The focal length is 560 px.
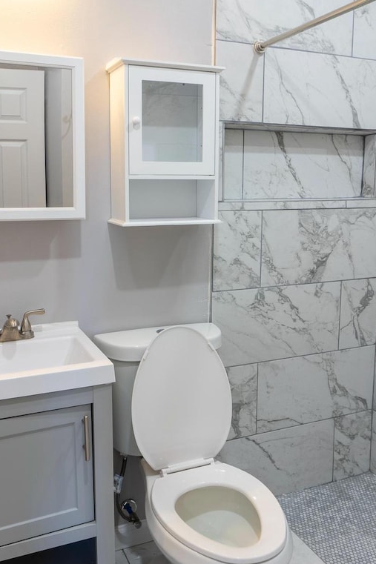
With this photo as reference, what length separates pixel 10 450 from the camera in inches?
62.0

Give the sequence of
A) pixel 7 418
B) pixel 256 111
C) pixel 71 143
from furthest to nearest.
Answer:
pixel 256 111 → pixel 71 143 → pixel 7 418

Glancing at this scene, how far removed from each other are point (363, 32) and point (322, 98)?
0.35 metres

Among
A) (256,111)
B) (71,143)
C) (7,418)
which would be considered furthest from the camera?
(256,111)

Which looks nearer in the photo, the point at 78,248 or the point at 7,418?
the point at 7,418

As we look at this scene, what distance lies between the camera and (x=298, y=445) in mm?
2489

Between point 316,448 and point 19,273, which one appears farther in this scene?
point 316,448

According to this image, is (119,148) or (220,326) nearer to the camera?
(119,148)

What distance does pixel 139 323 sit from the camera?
2.14 meters

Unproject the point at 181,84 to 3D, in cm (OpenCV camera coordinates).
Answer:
(-2, -68, 192)

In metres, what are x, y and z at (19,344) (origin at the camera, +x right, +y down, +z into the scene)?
(-0.55, 0.20, 1.85)

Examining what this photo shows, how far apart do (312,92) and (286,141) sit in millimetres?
223

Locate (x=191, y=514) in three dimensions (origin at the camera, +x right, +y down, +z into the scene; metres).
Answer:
(0.01, 0.76, 1.86)

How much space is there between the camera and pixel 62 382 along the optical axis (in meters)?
1.59

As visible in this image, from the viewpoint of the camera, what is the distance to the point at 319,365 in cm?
250

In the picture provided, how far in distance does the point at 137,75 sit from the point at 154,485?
1314 millimetres

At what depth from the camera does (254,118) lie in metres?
2.19

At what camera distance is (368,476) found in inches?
105

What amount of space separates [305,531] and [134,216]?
1391 mm

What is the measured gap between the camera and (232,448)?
2333 millimetres

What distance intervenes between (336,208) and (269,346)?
664 mm

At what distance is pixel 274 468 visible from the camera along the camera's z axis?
244 centimetres

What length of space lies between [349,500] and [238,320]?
0.95 m
